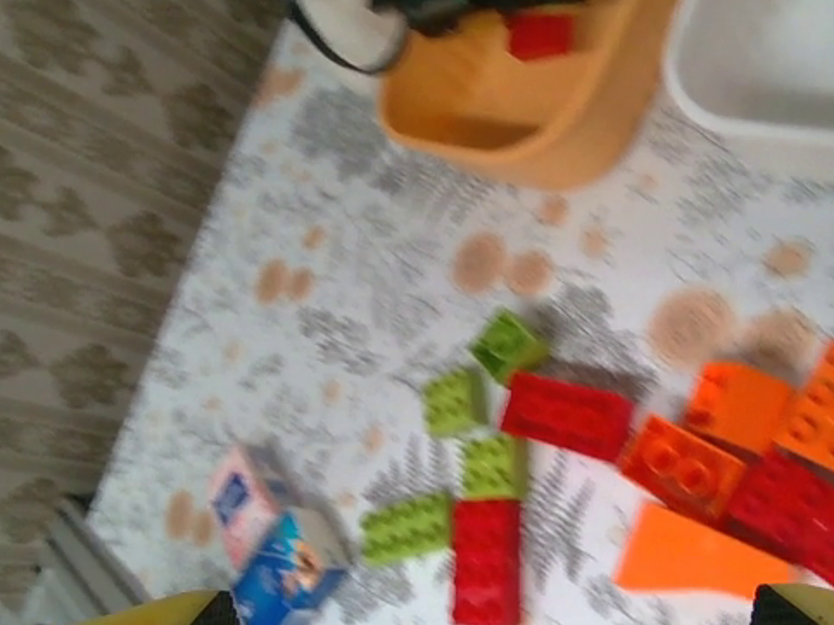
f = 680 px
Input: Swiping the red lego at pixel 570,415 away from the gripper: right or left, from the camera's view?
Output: right
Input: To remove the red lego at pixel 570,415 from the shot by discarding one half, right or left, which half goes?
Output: right
